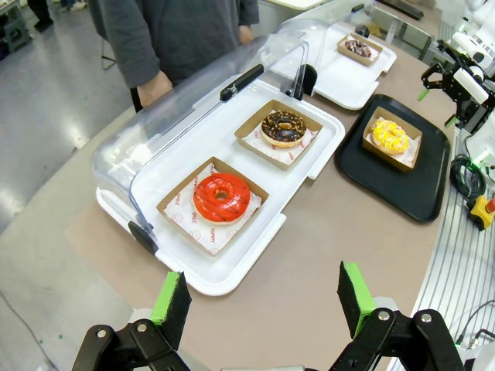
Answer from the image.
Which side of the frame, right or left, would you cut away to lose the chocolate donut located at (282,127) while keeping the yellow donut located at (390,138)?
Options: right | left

left

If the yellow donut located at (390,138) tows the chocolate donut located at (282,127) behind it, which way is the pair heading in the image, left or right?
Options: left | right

right

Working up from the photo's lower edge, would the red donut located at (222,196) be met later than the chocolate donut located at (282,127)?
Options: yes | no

no

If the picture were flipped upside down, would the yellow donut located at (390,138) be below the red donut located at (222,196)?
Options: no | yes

yes

